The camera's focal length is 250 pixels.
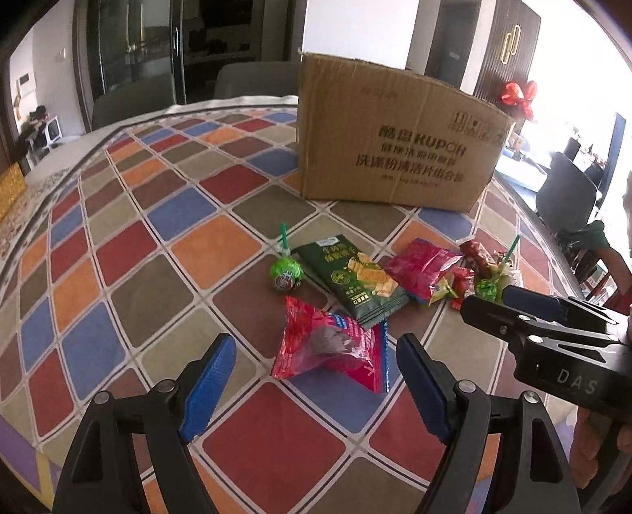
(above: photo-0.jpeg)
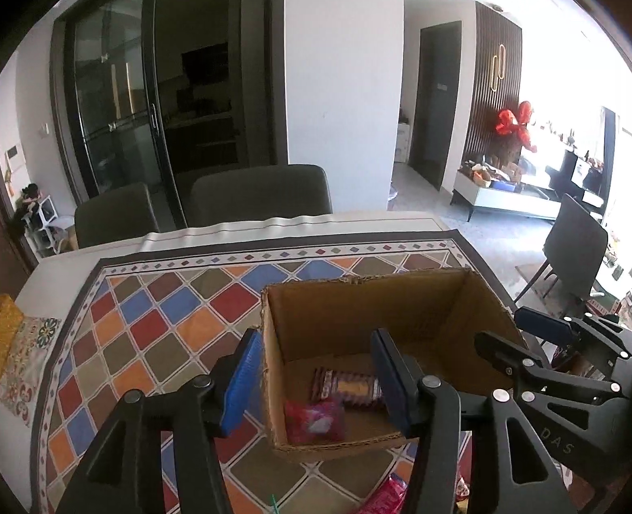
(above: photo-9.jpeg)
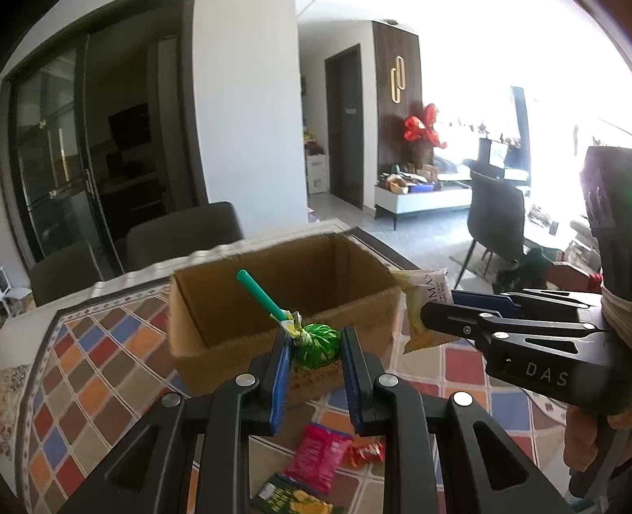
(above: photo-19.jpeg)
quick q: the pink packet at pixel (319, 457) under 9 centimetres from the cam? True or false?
false
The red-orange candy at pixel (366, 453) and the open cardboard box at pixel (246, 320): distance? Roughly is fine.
around 24 centimetres
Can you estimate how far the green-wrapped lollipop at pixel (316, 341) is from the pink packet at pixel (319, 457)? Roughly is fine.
around 19 centimetres
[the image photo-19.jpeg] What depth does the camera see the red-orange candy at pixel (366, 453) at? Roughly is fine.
around 20 centimetres
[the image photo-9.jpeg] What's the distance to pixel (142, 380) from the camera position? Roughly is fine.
around 27 centimetres
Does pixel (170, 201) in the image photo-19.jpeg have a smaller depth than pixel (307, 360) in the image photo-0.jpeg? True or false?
false
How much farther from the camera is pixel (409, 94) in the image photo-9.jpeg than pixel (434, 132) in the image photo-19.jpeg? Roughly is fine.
51 centimetres
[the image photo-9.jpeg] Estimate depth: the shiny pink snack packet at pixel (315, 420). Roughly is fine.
around 23 centimetres
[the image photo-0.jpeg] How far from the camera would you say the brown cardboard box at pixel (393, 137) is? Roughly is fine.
around 20 centimetres
